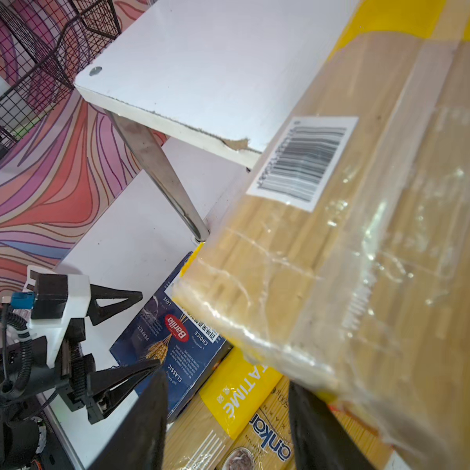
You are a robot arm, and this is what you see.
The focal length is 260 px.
**Question:** Sideways, where's the wide Barilla box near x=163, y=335 compared to the fingertips?
**Answer:** left: 9.7cm

**Question:** After a 10cm push forward along its pointing axis, is the end effector still shy of the wide Barilla box? Write 1 for yes and 0 for no.
**Answer:** 1

